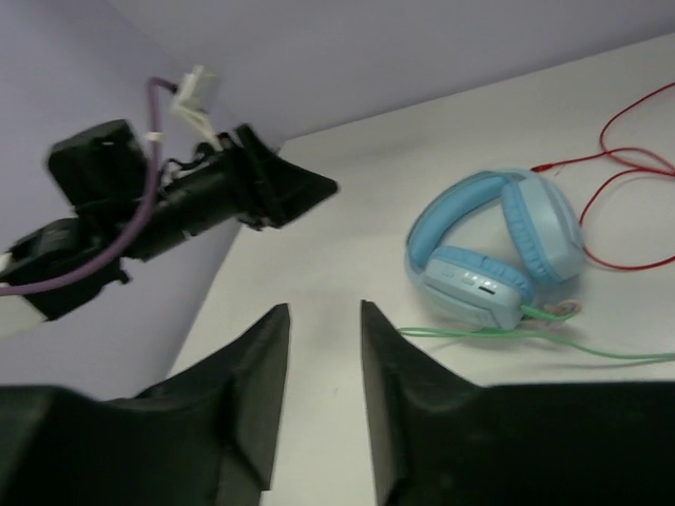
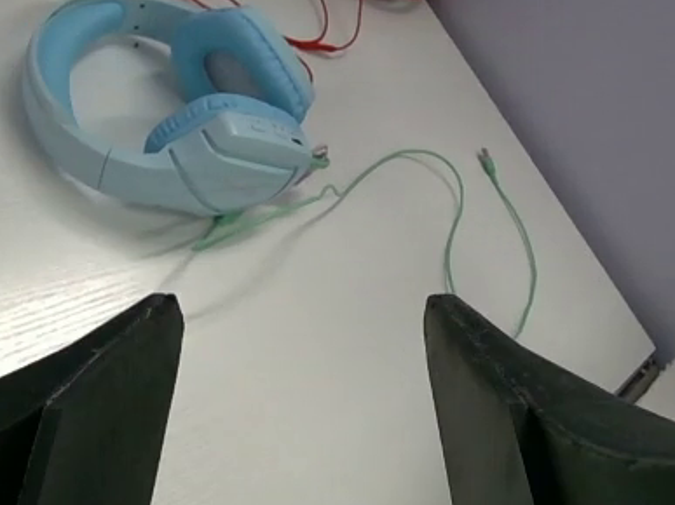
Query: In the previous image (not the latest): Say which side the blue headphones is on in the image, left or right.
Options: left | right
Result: right
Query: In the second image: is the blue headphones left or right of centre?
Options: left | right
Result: left
